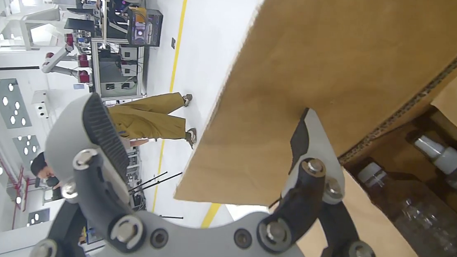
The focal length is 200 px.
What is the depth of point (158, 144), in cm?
340.5
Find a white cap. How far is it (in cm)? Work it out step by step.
Pixel: (371, 169)
Edge pixels: (359, 179), (378, 164)
Apparent size = sqrt((378 - 359)^2 + (179 - 164)^2) = 24 px
Real size: about 3.0 cm
Depth = focal length * real size / apparent size = 200 * 3.0 / 24 = 25.0 cm
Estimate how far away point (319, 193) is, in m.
0.073
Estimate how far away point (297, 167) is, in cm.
8.4
